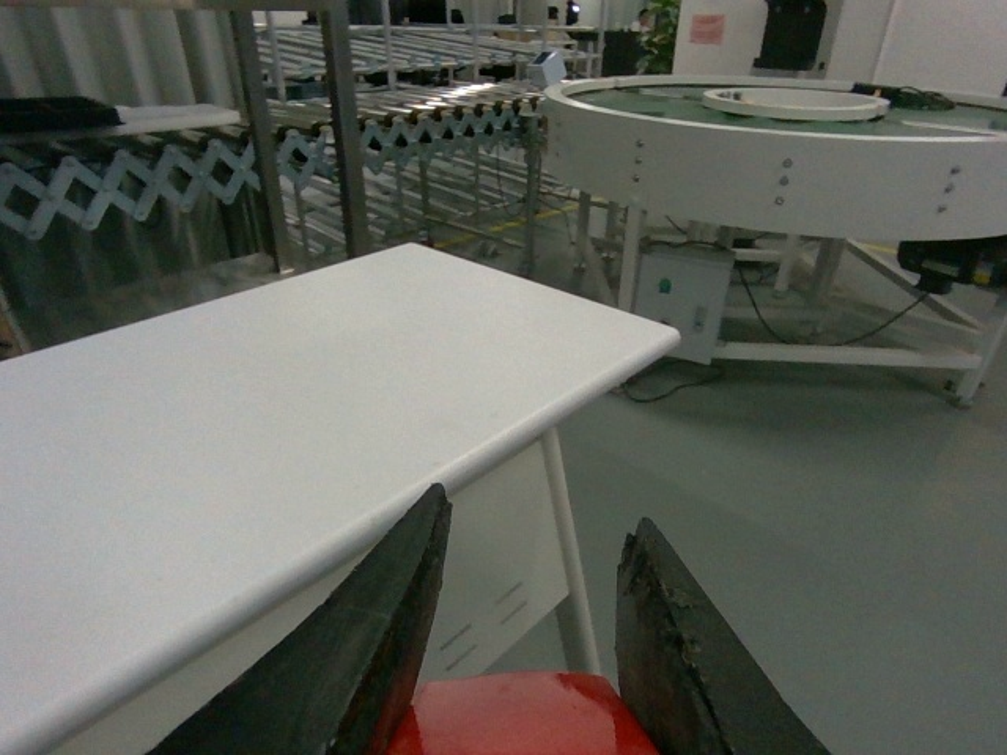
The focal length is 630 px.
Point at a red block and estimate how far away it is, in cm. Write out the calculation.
Position in the image: (521, 714)
Edges: (409, 713), (630, 713)
Size in the image = 630 - 409 = 221 px
Real size ≈ 2.7 cm
Depth = focal length · real size / size in the image = 630 · 2.7 / 221 = 7.7 cm
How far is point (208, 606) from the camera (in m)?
0.394
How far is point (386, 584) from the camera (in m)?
0.077
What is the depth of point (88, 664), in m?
0.360
